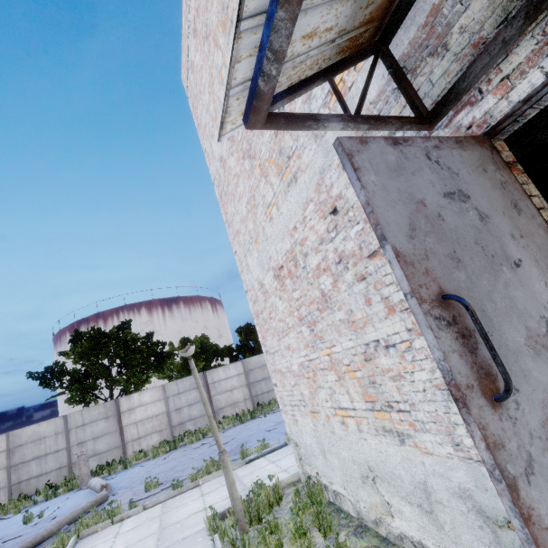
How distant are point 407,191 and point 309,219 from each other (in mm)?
2658

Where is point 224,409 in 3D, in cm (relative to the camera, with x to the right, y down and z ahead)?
(-358, 975, 2076)

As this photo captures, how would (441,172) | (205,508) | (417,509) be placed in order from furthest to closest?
(205,508), (417,509), (441,172)

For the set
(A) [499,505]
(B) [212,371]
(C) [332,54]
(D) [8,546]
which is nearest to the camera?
(C) [332,54]

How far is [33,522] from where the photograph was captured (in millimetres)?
10407

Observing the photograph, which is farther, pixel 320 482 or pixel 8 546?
pixel 8 546

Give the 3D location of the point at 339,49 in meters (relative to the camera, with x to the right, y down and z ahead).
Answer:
(0.45, -1.55, 1.99)

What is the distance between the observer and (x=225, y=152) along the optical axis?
6983 mm

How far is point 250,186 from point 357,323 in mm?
3684

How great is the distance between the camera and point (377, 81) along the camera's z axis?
101 inches

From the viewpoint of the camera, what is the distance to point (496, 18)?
1724 mm

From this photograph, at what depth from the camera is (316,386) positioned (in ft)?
15.8

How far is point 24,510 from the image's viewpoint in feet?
42.0

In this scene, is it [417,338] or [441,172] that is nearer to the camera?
[441,172]

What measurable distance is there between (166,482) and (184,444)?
23.1ft

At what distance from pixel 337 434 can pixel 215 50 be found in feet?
26.0

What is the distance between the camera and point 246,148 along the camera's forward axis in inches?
223

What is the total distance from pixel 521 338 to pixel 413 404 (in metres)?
1.95

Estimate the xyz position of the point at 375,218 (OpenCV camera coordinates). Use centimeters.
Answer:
(45, -25, 130)

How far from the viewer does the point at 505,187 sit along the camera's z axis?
1702mm

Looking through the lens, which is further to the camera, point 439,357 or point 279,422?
point 279,422

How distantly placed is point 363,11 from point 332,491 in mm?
6269

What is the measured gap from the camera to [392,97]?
2.47 meters
